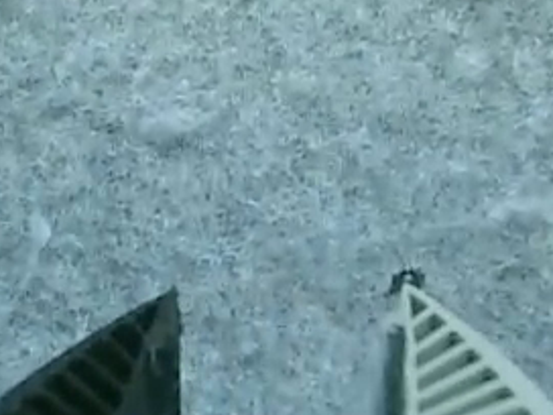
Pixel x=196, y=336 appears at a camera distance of 17 cm.
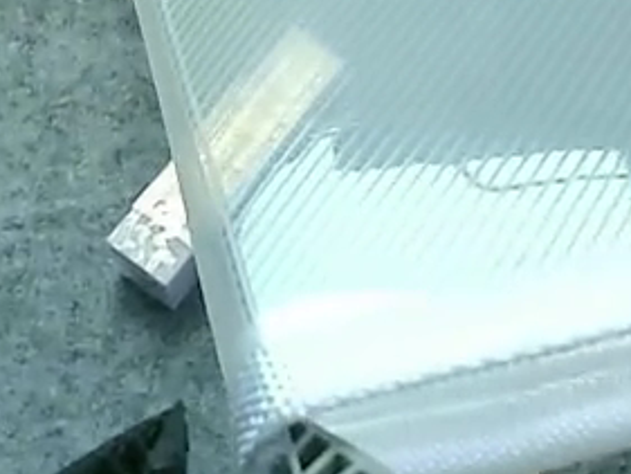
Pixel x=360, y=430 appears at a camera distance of 13 cm.
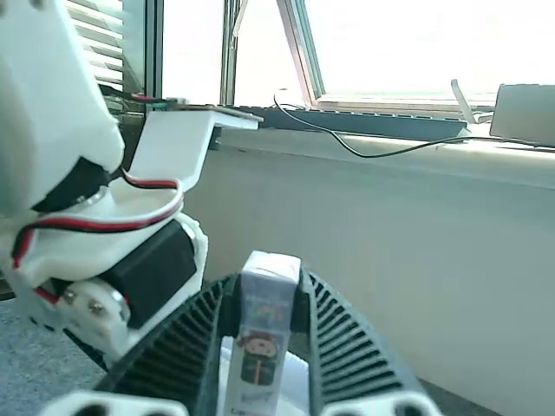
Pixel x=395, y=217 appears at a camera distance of 45 cm.
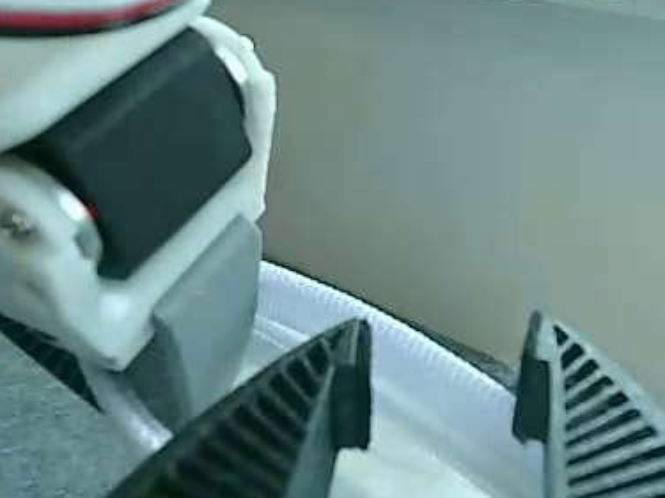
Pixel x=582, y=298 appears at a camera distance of 48 cm.
